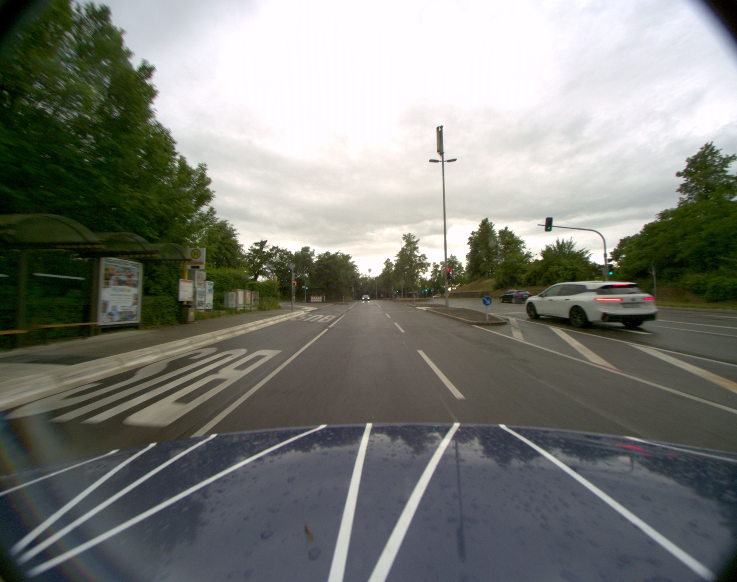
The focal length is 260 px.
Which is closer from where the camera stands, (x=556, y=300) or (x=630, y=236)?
(x=556, y=300)

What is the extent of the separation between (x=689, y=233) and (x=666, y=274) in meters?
3.19

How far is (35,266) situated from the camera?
691 cm

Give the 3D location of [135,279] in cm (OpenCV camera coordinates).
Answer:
(-774, -47, 855)

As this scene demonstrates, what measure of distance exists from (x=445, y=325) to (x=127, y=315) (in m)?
11.9

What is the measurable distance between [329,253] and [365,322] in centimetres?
4079

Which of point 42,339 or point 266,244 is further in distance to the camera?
point 266,244

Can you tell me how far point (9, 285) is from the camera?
253 inches

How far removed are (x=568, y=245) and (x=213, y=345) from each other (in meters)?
38.4

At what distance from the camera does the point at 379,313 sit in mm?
20427

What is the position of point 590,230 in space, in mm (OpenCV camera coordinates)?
(16883, -4836, 19814)

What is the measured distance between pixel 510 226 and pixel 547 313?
2455 inches

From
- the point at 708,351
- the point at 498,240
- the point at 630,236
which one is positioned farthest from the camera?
the point at 498,240

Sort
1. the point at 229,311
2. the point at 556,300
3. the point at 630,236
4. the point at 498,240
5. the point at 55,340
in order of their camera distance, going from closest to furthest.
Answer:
the point at 55,340 < the point at 556,300 < the point at 229,311 < the point at 630,236 < the point at 498,240

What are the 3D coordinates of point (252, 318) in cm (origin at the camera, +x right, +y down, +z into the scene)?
(-638, 135, 1404)

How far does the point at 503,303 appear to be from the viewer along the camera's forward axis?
27.7 m

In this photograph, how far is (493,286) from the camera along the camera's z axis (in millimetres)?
44874

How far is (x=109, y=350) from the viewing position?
6389 mm

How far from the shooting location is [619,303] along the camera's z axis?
27.1 ft

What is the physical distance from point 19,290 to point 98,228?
2.87 m

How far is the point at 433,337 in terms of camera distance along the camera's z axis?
909 centimetres

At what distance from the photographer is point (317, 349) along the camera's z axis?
7750 millimetres

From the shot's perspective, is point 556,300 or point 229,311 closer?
point 556,300
